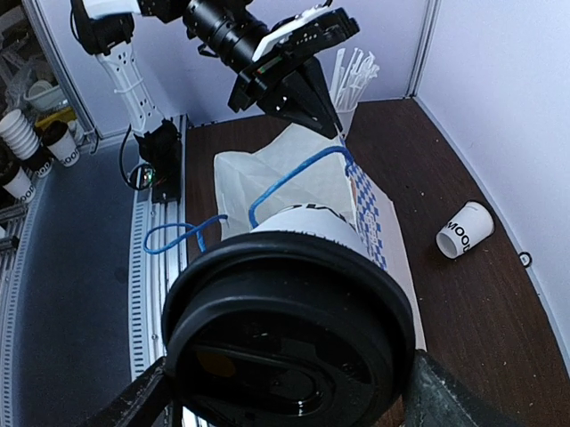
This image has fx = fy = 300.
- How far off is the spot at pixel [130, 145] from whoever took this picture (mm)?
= 754
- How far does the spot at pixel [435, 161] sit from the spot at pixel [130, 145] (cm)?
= 82.3
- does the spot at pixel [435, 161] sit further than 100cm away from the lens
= No
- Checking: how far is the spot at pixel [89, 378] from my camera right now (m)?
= 0.414
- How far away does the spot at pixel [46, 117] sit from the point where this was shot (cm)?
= 74.3
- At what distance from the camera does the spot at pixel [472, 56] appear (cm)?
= 60.0
